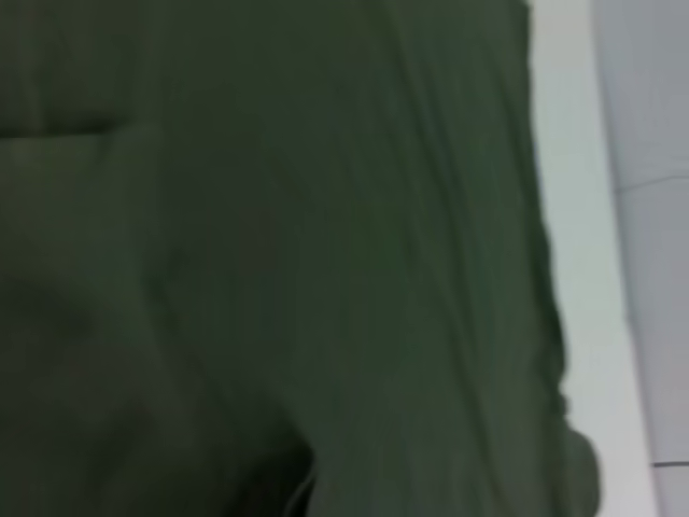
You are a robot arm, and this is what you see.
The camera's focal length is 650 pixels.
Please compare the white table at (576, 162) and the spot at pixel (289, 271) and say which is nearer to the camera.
the spot at pixel (289, 271)
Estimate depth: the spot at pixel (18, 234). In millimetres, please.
about 181 mm
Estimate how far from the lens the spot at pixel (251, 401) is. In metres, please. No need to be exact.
about 0.25 m
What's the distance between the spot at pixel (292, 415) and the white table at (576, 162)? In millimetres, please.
about 653 mm
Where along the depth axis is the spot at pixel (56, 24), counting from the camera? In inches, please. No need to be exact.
about 8 in
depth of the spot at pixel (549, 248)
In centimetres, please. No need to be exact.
about 60 cm
